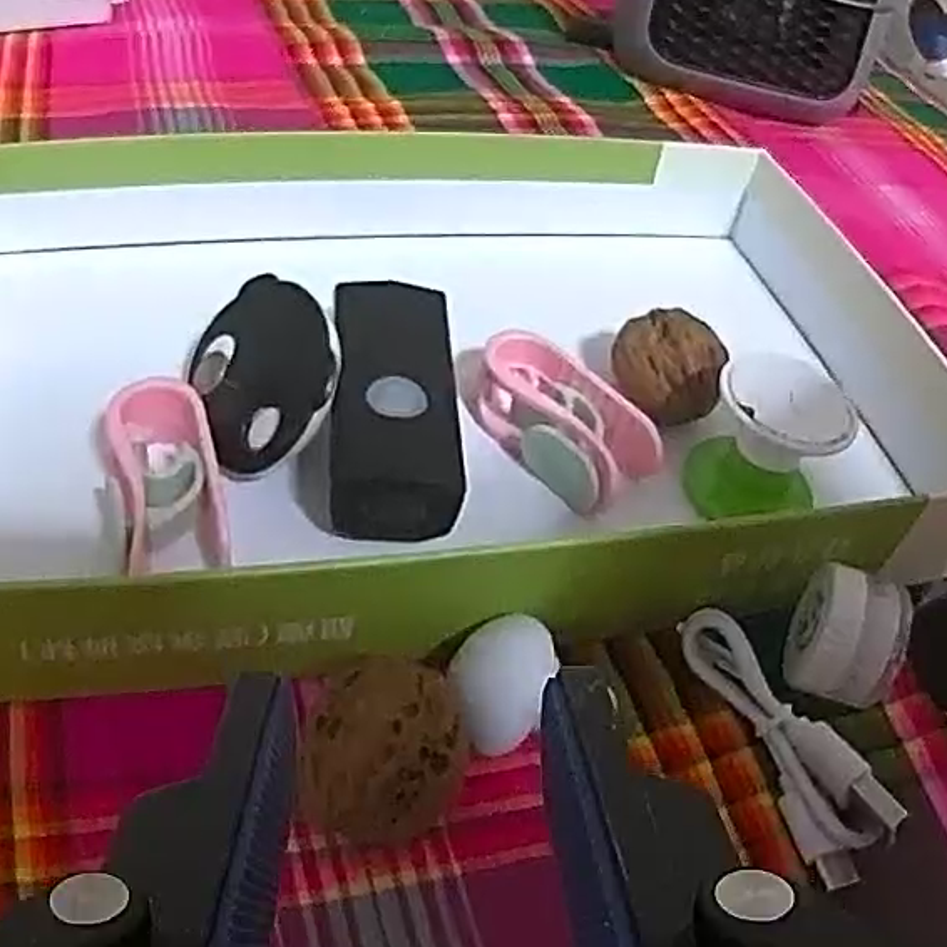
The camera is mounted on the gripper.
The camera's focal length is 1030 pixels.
The image puts the walnut at (670,362) at a depth of 9.7 inches.
The real-world width of the walnut at (670,362) is close to 1.2 inches.
From the walnut at (670,362) to the pink clip at (531,392) it is 1.5 inches.
